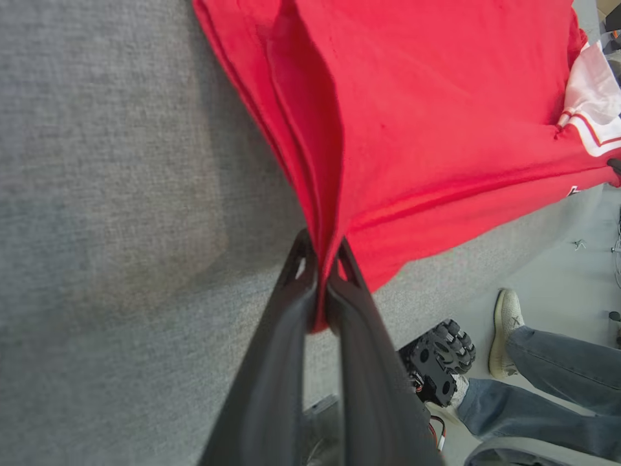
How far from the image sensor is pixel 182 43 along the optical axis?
11.2cm

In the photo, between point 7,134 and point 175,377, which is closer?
point 7,134

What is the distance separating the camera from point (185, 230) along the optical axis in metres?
0.121

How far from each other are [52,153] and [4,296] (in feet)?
0.148

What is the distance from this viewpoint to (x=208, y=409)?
138 millimetres

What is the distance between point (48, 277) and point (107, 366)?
0.122 feet

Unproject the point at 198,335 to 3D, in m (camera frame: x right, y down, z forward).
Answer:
(-0.046, 0.042, 0.131)

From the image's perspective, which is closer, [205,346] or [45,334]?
[45,334]

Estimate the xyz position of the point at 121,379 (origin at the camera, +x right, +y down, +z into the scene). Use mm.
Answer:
(-69, 53, 115)

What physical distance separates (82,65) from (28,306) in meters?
0.077

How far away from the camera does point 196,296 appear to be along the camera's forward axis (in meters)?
0.128

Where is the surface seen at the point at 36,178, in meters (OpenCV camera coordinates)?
(-0.082, -0.016, 0.092)

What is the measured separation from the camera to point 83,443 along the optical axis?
0.111m

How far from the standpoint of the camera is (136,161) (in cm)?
10.8

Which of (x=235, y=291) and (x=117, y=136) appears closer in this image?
(x=117, y=136)

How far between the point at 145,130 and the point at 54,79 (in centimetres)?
2.8

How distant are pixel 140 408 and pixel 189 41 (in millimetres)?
140

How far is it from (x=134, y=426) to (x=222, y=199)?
0.308 ft

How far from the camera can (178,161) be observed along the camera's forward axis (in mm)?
116

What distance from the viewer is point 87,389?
109 mm

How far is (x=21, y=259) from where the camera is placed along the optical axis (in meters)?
0.092
